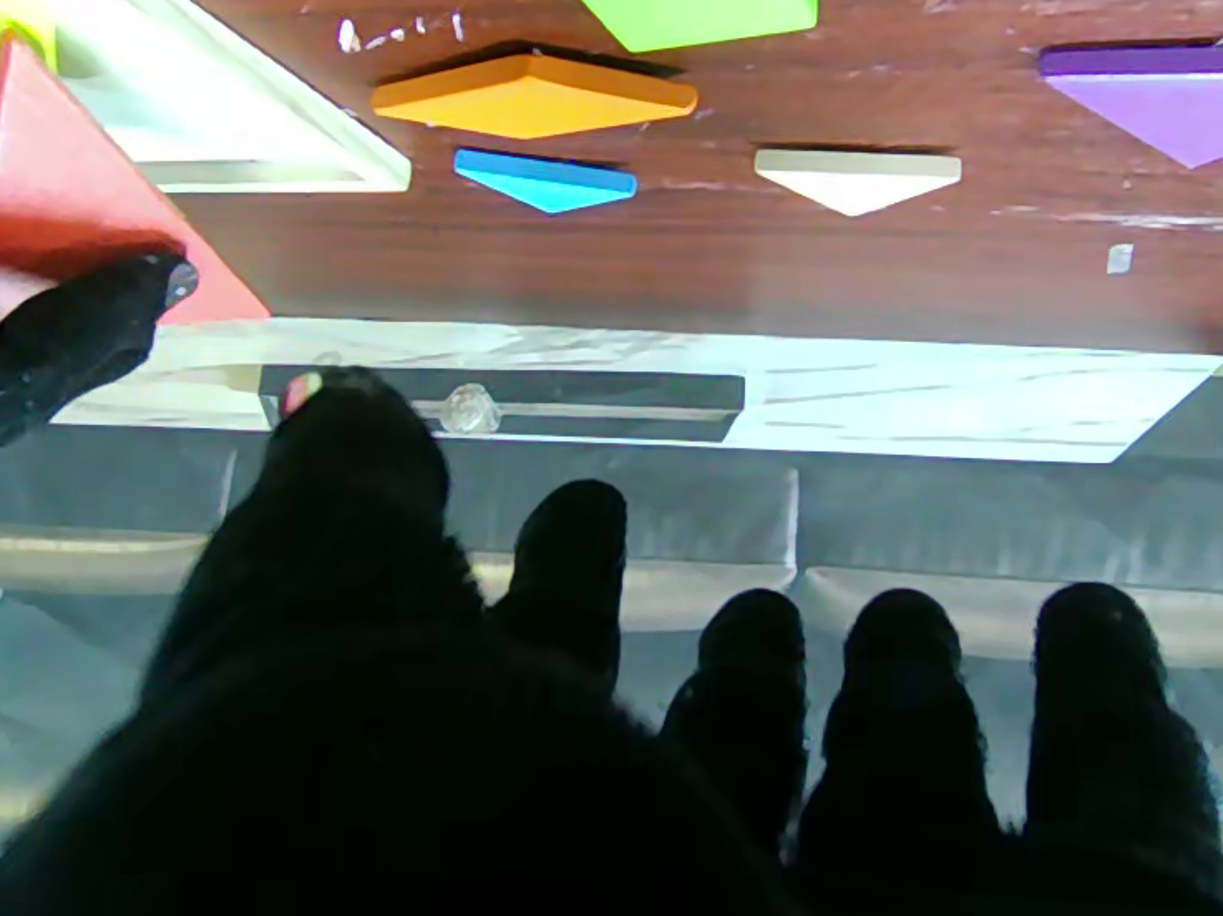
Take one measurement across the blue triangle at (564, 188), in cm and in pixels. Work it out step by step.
Real size ≈ 6.0 cm
Edges: (462, 175), (629, 197)
Apparent size = √((629 − 462)² + (197 − 175)²) = 168 px
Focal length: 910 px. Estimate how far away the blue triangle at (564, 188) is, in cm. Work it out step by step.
Depth = focal length × real size ÷ apparent size = 910 × 6.0 ÷ 168 = 32.5 cm
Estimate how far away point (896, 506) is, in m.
0.623
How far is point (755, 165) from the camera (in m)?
0.309
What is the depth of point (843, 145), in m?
0.291
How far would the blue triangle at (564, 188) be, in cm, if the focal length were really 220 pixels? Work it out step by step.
Depth = focal length × real size ÷ apparent size = 220 × 6.0 ÷ 168 = 7.9 cm
